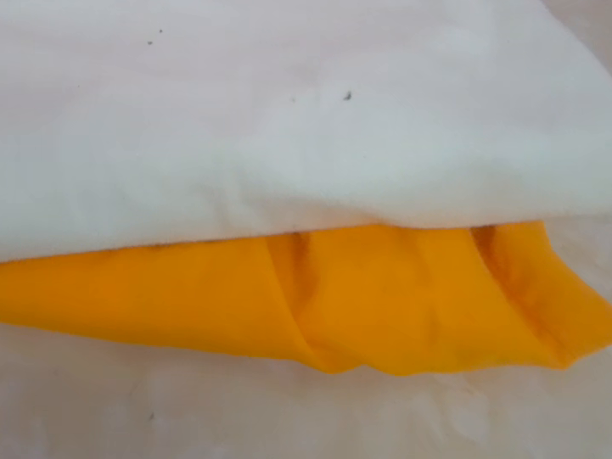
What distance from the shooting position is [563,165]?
0.677ft

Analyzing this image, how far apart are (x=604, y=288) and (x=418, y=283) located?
0.326ft

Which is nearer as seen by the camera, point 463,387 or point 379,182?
point 379,182

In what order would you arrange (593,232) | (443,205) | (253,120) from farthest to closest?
(593,232) → (443,205) → (253,120)

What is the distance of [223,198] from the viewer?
0.585ft

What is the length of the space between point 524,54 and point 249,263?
0.119 metres

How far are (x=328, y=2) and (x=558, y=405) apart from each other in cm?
15.5

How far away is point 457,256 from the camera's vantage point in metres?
0.203

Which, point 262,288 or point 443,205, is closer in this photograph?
point 262,288

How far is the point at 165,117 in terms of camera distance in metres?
0.173

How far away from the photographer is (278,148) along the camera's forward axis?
7.03 inches

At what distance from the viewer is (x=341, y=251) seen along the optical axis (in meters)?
0.194

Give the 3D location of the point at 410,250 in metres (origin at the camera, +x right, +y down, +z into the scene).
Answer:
(0.030, 0.006, 0.199)

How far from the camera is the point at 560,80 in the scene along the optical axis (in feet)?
0.714

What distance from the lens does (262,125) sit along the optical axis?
0.179 meters

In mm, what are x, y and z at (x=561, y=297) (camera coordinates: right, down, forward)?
(77, 20, 211)

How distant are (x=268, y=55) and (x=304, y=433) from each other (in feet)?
0.392

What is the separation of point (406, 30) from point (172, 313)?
0.413 feet

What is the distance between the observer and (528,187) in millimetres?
207

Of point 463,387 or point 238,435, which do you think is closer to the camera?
point 238,435

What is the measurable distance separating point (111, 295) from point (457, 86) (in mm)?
130

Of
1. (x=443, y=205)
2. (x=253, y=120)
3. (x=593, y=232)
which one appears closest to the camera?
(x=253, y=120)

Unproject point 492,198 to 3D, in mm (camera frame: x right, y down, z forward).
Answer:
(56, -10, 206)
